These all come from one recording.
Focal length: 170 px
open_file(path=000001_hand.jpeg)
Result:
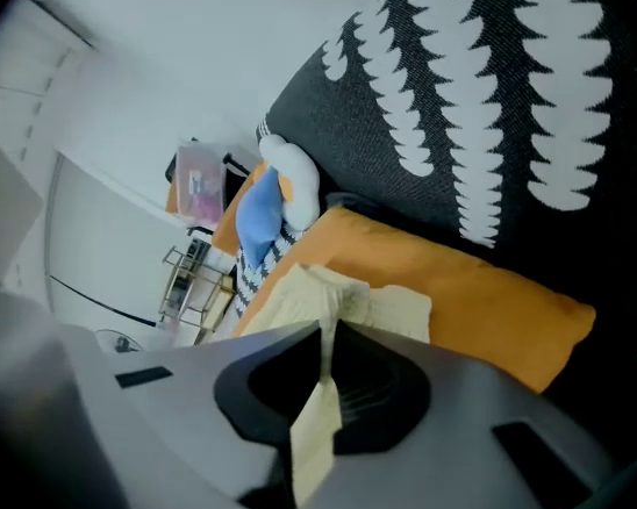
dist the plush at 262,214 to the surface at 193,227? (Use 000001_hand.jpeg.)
about 908 mm

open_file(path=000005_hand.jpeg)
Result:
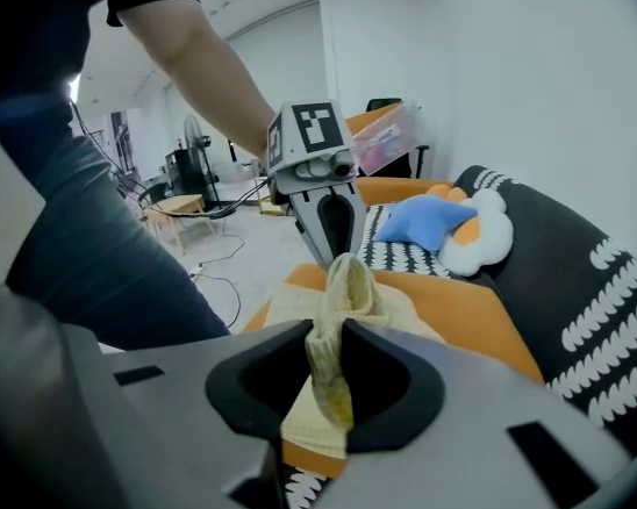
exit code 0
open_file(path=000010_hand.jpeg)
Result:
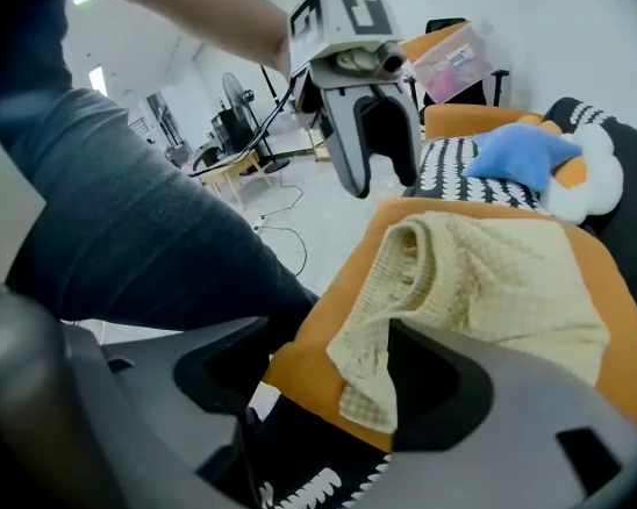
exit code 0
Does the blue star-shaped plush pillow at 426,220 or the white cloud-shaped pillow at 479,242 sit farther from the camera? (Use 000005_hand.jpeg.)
the blue star-shaped plush pillow

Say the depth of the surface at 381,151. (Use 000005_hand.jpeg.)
about 1030 mm

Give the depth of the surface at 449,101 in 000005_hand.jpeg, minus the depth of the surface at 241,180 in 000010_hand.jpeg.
-1618 mm

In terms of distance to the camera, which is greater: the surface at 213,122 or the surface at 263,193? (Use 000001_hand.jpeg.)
the surface at 213,122

